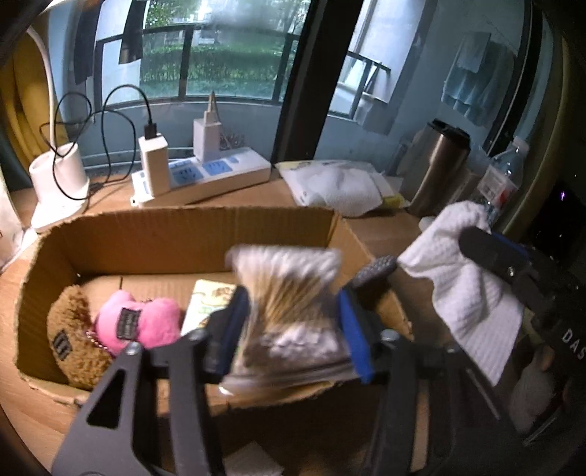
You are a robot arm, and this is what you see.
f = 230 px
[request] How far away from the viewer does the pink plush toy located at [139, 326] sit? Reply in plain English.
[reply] Measured from the camera, the pink plush toy located at [139, 326] is 113 millimeters away.
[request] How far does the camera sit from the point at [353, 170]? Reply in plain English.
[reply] In camera coordinates, the point at [353, 170] has a depth of 320 millimeters.
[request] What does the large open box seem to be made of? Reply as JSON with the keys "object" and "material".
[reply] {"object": "open box", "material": "cardboard"}
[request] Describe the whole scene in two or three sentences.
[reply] An open cardboard box sits on a wooden table by a window, with soft toys and a pale wrapped item in or over it and black gripper fingers in front. Behind the box are a white power strip with plugs, a white packet, a metallic tumbler and a clear bottle. A second black robotic gripper on the right has a white cloth hanging beside it.
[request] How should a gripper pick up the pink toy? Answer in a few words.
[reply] Gently squeeze its soft body.
